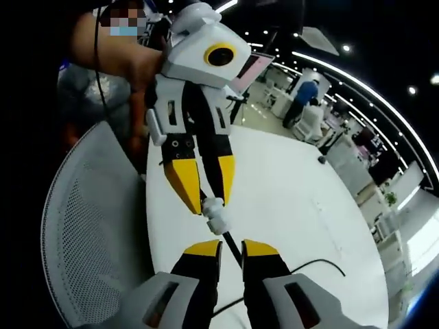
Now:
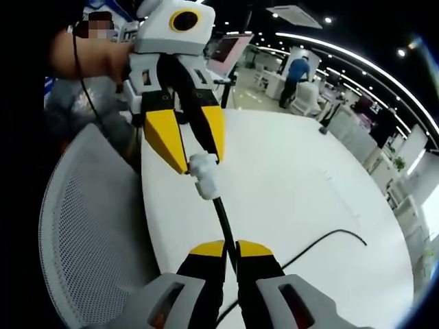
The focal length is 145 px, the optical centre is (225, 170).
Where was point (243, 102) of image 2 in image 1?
[248, 114]
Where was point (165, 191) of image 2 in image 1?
[168, 201]
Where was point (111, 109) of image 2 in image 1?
[122, 104]
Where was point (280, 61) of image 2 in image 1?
[291, 80]
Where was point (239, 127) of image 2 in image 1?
[243, 147]
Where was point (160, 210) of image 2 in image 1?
[161, 219]
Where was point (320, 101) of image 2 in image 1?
[323, 127]
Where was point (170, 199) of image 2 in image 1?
[172, 210]
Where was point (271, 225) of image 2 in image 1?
hidden
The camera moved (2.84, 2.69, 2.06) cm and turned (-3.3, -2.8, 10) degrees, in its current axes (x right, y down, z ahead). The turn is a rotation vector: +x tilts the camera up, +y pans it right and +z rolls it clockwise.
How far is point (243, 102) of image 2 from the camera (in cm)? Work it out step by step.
In image 1: (248, 114)
Lens distortion: too large to triangulate
Depth ≈ 289.7 cm
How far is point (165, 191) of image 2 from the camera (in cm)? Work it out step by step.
In image 1: (168, 201)
Lens distortion: too large to triangulate
Depth ≈ 29.3 cm
